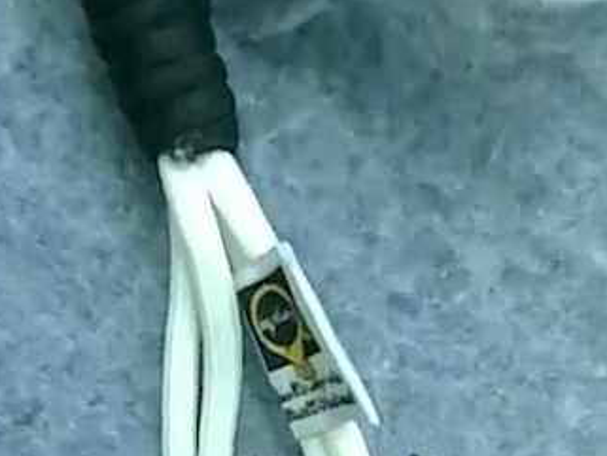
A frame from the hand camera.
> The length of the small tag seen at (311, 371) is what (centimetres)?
I'd say 2.7 centimetres.
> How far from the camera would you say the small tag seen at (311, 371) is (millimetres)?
The camera is 127 millimetres from the small tag seen at (311, 371).
